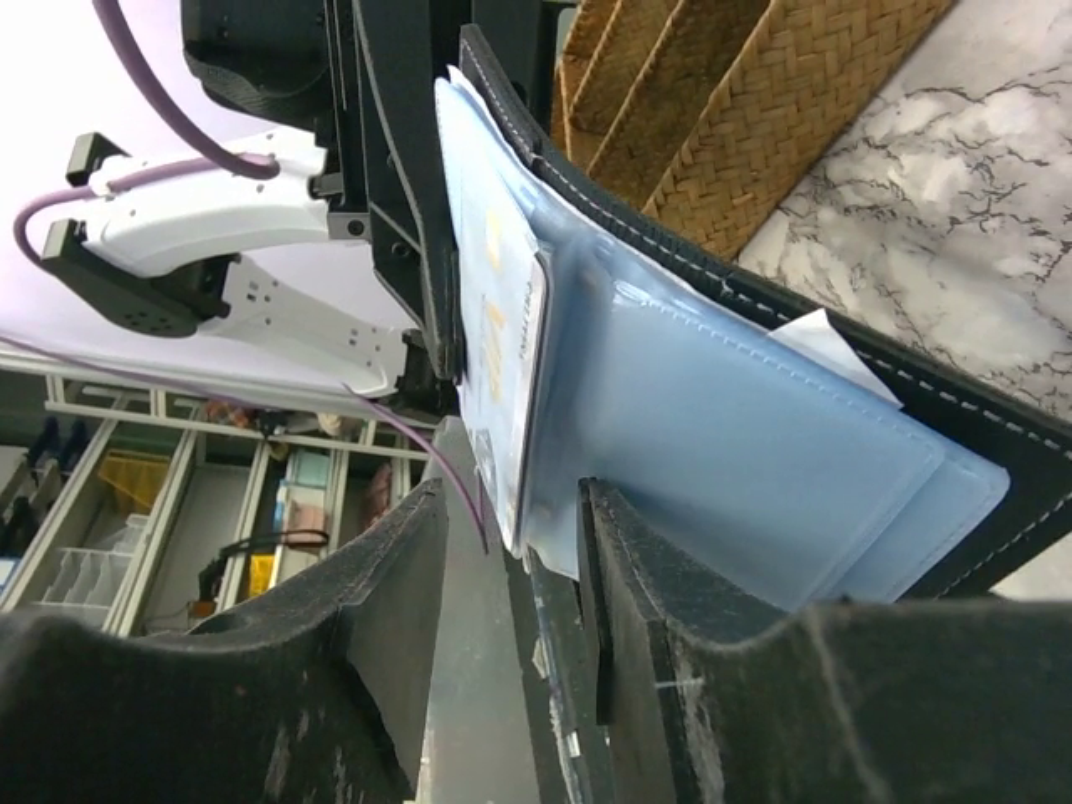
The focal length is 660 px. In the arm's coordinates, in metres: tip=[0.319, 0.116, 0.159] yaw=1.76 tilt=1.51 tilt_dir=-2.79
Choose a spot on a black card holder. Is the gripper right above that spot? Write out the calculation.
Black card holder: pixel (1029, 443)
Where the gripper would land: (525, 494)
Gap right in the image ≈ 0.080 m
Gap up in the image ≈ -0.017 m (measured parallel to the ground, though from here the point appears above the landing spot)
Image right, in the arm's axes = (cos(yaw), sin(yaw)) = (cos(1.76), sin(1.76)) = (-0.188, 0.982)
Image up, in the arm's axes = (-sin(yaw), cos(yaw)) = (-0.982, -0.188)
Move = gap right · image right + gap up · image up = 0.080 · (-0.188, 0.982) + (-0.017) · (-0.982, -0.188) = (0.002, 0.082) m
Goal = tip + move = (0.319, 0.116) + (0.002, 0.082) = (0.321, 0.198) m
Length of the move = √(0.002² + 0.082²) = 0.082 m
Lined up (within 0.02 m)? 0.082 ≥ 0.02, so no
